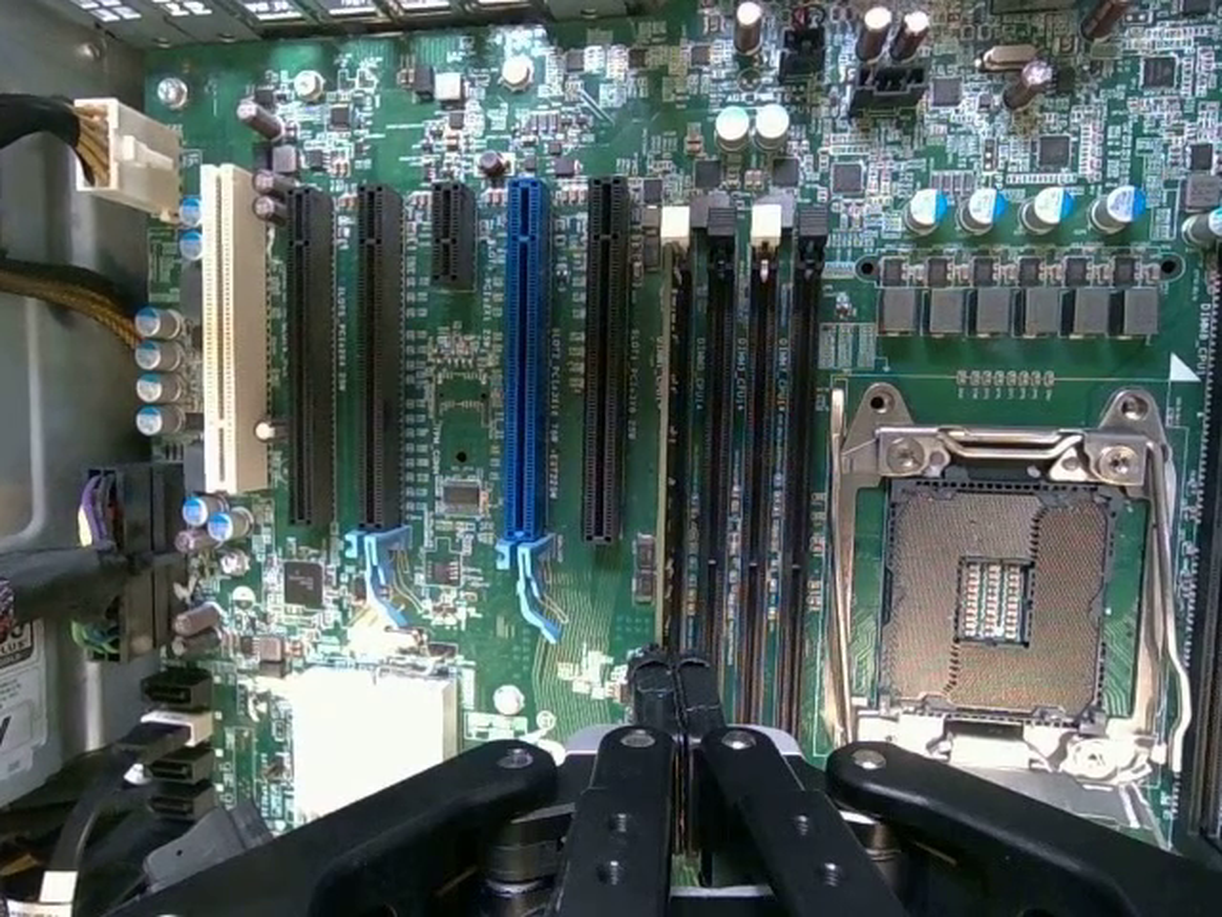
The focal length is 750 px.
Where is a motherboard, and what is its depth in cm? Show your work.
Location: (766, 339)
Opposite edges: (149, 406), (1206, 422)
Span in pixels = sqrt((1206 - 149)^2 + (422 - 406)^2) = 1057 px
True span ≈ 27.0 cm
Distance = focal length * true span / span in pixels = 750 * 27.0 / 1057 = 19.2 cm
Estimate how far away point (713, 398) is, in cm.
18.6
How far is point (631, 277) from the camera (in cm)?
19.0
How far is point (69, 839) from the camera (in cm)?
18.2
